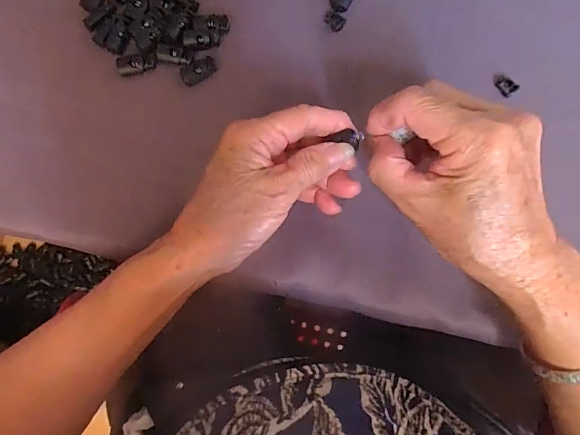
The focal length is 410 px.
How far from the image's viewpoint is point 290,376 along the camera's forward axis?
0.969ft

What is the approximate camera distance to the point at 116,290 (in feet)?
0.758

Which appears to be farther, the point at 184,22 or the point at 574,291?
the point at 184,22

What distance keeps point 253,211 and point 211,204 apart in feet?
0.078

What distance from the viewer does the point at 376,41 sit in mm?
333

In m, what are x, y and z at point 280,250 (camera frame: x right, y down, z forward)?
(-0.007, 0.024, 0.298)

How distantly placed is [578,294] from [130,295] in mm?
240

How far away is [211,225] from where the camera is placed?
22.5 cm

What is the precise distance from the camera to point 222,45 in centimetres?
32.0

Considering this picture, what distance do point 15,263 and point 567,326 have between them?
35.00 inches

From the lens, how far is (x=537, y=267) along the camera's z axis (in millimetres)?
219

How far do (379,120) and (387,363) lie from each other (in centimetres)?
34.7

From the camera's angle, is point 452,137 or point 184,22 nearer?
point 452,137

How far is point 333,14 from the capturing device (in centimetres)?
33.5

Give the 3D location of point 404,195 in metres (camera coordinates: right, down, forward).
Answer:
(0.063, -0.012, 0.235)

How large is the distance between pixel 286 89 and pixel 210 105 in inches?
2.40

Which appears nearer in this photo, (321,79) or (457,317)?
(457,317)

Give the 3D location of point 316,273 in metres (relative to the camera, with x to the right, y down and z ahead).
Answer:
(0.018, 0.040, 0.297)

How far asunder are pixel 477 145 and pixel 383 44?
0.166 meters

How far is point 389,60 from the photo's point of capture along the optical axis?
0.331 m

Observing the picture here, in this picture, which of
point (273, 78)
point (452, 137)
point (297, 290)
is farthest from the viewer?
point (273, 78)

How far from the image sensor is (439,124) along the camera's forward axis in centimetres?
21.3

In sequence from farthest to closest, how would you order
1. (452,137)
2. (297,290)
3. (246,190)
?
(297,290), (246,190), (452,137)
